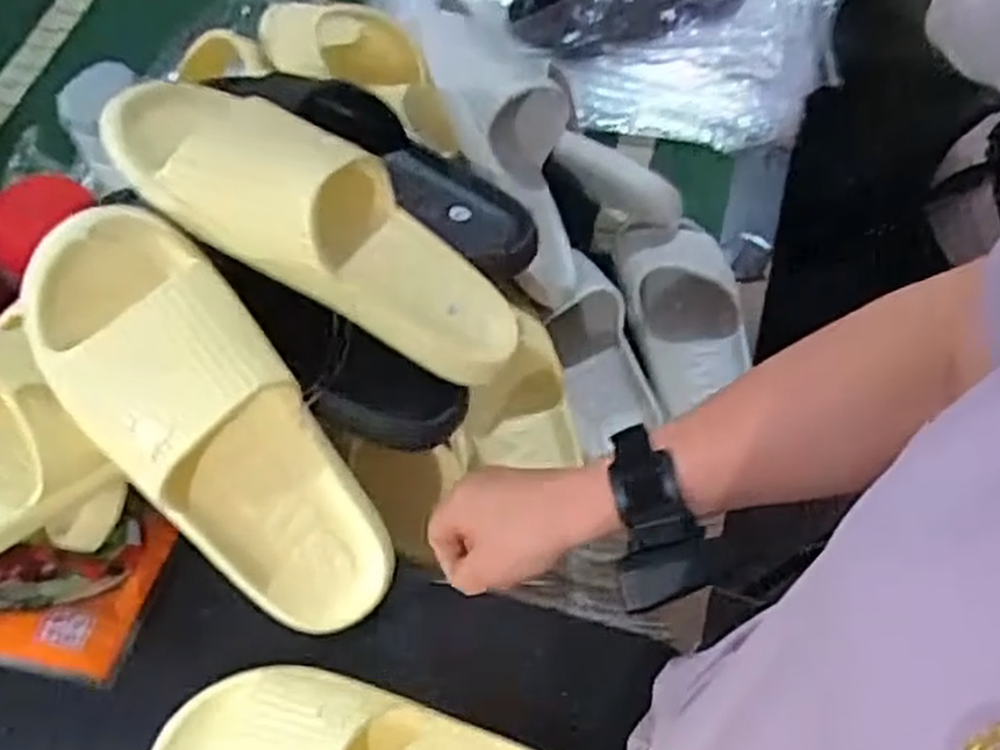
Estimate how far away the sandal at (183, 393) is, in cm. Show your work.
Edge pixels: (57, 228), (354, 626)
Real size ≈ 28.1 cm
Size in the image = √((354 − 57)² + (626 − 228)²) = 497 px
Focal length ≈ 890 px
Depth = focal length × real size / size in the image = 890 × 28.1 / 497 = 50.3 cm
